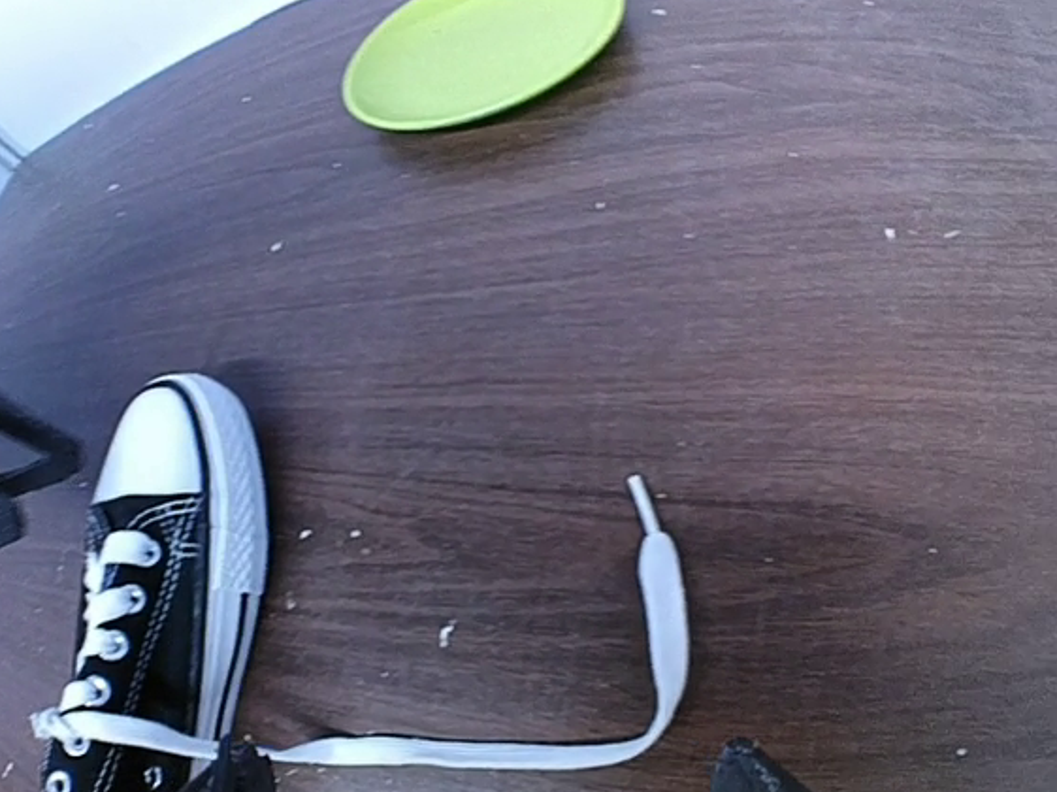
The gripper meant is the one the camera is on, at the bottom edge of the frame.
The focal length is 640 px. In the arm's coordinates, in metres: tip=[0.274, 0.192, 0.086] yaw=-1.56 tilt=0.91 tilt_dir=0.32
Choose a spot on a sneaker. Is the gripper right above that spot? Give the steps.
Sneaker: pixel (178, 517)
Spot straight below the gripper: (596, 752)
Gap right in the picture ≈ -0.124 m
Gap up in the picture ≈ 0.071 m
Picture right, in the arm's axes = (cos(yaw), sin(yaw)) = (cos(-1.56), sin(-1.56)) = (0.011, -1.000)
Picture up, in the arm's axes = (-sin(yaw), cos(yaw)) = (1.000, 0.011)
Move = gap right · picture right + gap up · picture up = -0.124 · (0.011, -1.000) + 0.071 · (1.000, 0.011) = (0.070, 0.125) m
Goal = tip + move = (0.274, 0.192) + (0.070, 0.125) = (0.344, 0.317) m
Length of the move = √(0.070² + 0.125²) = 0.143 m
Lined up (within 0.02 m)? 0.143 ≥ 0.02, so no
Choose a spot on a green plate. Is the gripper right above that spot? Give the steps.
Green plate: pixel (455, 57)
Spot straight below the gripper: (596, 752)
Gap right in the picture ≈ -0.039 m
Gap up in the picture ≈ 0.318 m
Picture right, in the arm's axes = (cos(yaw), sin(yaw)) = (cos(-1.56), sin(-1.56)) = (0.011, -1.000)
Picture up, in the arm's axes = (-sin(yaw), cos(yaw)) = (1.000, 0.011)
Move = gap right · picture right + gap up · picture up = -0.039 · (0.011, -1.000) + 0.318 · (1.000, 0.011) = (0.318, 0.042) m
Goal = tip + move = (0.274, 0.192) + (0.318, 0.042) = (0.592, 0.234) m
Length of the move = √(0.318² + 0.042²) = 0.321 m
Lined up (within 0.02 m)? 0.321 ≥ 0.02, so no
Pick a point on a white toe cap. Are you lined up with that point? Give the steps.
White toe cap: pixel (153, 461)
Spot straight below the gripper: (596, 752)
Gap right in the picture ≈ -0.140 m
Gap up in the picture ≈ 0.094 m
Picture right, in the arm's axes = (cos(yaw), sin(yaw)) = (cos(-1.56), sin(-1.56)) = (0.011, -1.000)
Picture up, in the arm's axes = (-sin(yaw), cos(yaw)) = (1.000, 0.011)
Move = gap right · picture right + gap up · picture up = -0.140 · (0.011, -1.000) + 0.094 · (1.000, 0.011) = (0.092, 0.141) m
Goal = tip + move = (0.274, 0.192) + (0.092, 0.141) = (0.366, 0.333) m
Length of the move = √(0.092² + 0.141²) = 0.168 m
Lined up (within 0.02 m)? 0.168 ≥ 0.02, so no
